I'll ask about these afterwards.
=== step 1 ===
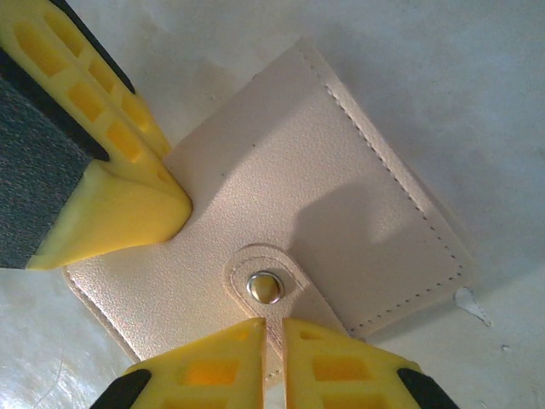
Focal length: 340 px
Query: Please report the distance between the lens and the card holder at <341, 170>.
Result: 8.3 cm
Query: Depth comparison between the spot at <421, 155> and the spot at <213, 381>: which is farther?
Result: the spot at <421, 155>
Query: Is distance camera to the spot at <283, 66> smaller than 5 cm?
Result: no
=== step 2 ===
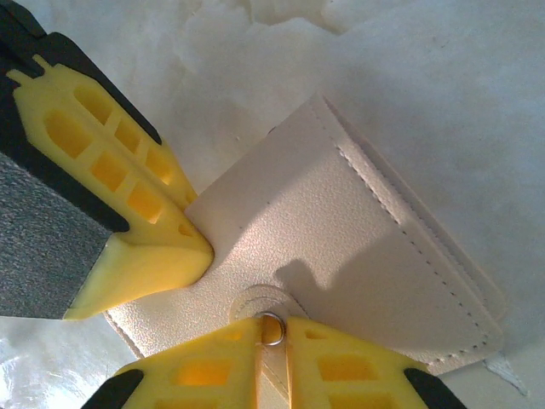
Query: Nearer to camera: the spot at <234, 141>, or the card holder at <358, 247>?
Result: the card holder at <358, 247>
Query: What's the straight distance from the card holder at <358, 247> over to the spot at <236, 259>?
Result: 3.6 cm
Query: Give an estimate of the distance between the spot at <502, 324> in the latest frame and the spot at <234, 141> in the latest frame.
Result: 10.0 cm
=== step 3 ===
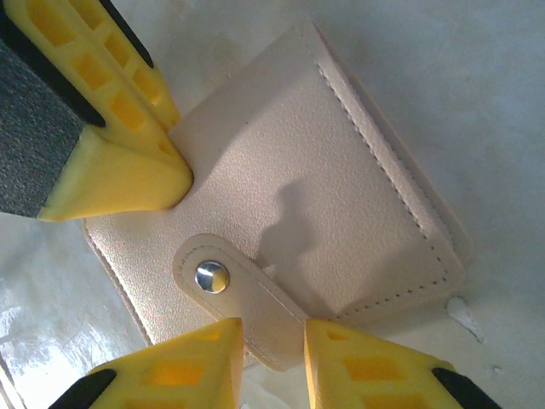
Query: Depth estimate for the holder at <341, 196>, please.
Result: 8.0 cm
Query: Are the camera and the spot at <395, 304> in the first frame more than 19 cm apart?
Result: no
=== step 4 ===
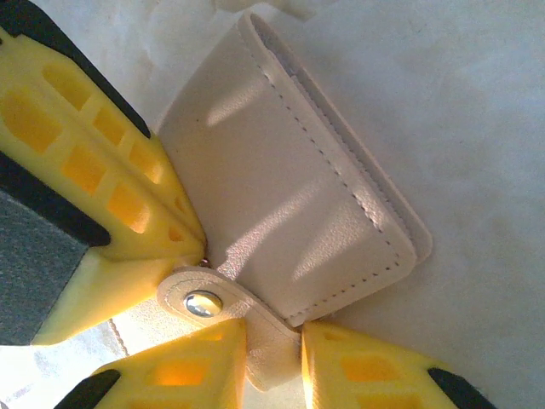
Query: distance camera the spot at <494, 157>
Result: 7.0 cm
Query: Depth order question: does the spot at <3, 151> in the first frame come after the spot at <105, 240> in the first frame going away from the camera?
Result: no
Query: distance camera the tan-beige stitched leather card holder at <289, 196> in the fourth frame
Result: 7.9 cm
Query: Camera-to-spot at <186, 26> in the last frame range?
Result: 11.5 cm
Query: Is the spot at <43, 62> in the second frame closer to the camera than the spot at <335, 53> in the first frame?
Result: yes
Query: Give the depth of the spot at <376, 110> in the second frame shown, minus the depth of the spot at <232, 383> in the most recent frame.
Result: 3.3 cm
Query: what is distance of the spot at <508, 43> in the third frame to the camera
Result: 8.0 cm
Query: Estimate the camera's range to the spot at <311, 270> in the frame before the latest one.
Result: 8.8 cm
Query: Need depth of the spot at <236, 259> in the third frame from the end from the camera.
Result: 9.8 cm
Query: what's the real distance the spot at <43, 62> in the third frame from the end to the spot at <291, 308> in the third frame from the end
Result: 8.7 cm
